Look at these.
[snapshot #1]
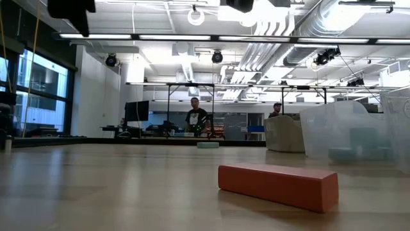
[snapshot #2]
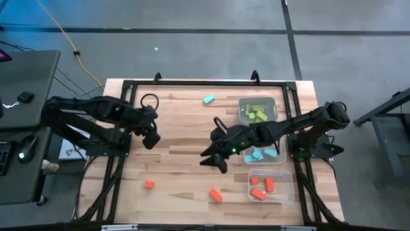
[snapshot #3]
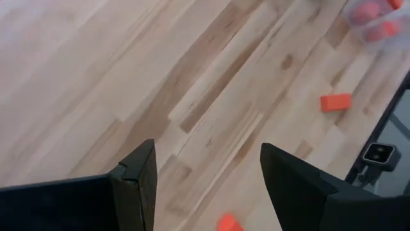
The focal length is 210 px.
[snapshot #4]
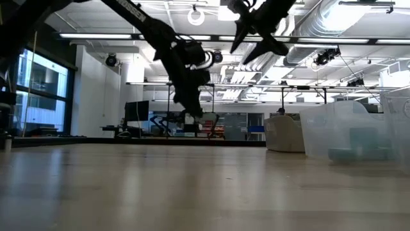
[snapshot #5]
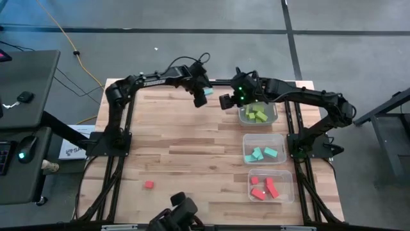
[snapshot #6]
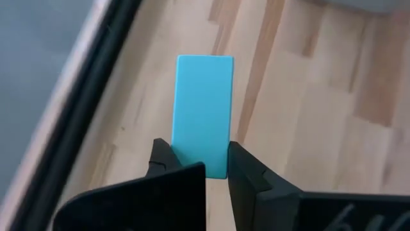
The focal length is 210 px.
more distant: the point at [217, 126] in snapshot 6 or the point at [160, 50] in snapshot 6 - The point at [160, 50] in snapshot 6
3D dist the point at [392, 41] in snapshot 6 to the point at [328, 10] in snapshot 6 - 7 cm
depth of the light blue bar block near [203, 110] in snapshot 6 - 10 cm
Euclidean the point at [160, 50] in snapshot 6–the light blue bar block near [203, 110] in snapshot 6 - 13 cm
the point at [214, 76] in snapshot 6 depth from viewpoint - 10 cm
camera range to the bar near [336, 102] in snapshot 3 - 40 cm
